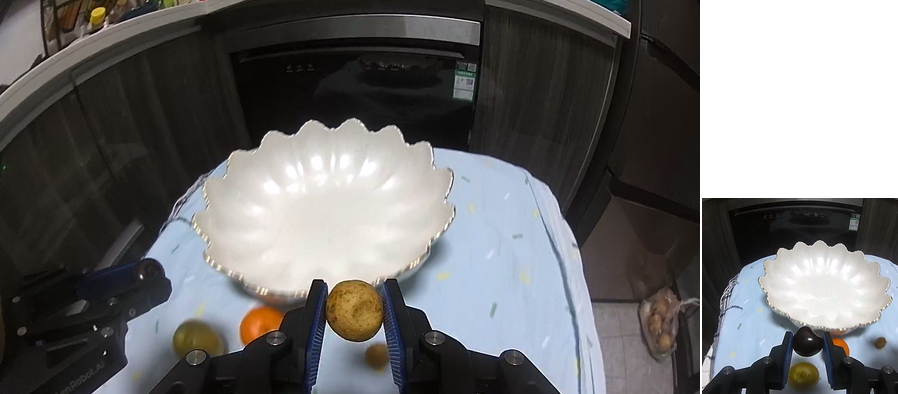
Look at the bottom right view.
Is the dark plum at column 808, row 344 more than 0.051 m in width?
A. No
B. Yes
A
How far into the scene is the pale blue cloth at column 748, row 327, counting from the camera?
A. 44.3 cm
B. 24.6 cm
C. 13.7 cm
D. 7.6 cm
B
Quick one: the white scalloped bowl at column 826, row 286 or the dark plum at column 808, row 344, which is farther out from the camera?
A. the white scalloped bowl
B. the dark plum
A
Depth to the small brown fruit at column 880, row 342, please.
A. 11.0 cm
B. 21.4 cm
B
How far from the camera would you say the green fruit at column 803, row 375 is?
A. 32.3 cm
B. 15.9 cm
B
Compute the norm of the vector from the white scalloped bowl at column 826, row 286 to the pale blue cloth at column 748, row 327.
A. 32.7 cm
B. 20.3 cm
B
